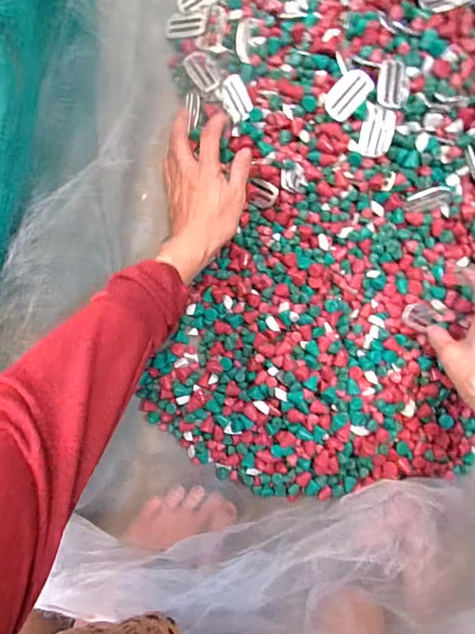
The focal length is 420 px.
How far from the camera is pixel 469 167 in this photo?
1.334ft

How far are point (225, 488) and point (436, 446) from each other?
23.1 centimetres

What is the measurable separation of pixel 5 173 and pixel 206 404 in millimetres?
286

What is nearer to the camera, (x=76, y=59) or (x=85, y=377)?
(x=85, y=377)

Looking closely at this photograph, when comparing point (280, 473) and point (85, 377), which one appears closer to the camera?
point (85, 377)

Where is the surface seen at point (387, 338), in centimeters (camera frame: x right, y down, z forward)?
(15.6, 2.2, 44.2)

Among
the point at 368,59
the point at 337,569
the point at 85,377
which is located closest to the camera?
the point at 85,377

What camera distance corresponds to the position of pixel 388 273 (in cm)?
45.2

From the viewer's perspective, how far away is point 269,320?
0.451m

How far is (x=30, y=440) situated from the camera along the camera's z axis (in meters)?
0.224

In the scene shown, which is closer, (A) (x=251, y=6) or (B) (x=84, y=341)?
(B) (x=84, y=341)

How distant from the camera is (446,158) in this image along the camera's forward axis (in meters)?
0.410

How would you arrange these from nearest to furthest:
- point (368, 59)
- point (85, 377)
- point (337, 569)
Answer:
point (85, 377), point (337, 569), point (368, 59)

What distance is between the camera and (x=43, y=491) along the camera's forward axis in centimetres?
21.3

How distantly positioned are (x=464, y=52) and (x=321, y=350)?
0.996 feet

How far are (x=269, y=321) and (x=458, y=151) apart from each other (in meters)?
0.243

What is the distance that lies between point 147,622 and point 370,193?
418 millimetres

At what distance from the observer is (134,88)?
0.389m

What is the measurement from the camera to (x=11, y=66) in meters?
0.320

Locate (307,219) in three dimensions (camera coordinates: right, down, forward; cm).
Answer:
(7.4, -10.3, 45.3)

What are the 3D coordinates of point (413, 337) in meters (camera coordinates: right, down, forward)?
(0.187, 0.022, 0.451)

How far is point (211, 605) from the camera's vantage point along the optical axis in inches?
12.86

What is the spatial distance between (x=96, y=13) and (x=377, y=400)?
1.424ft
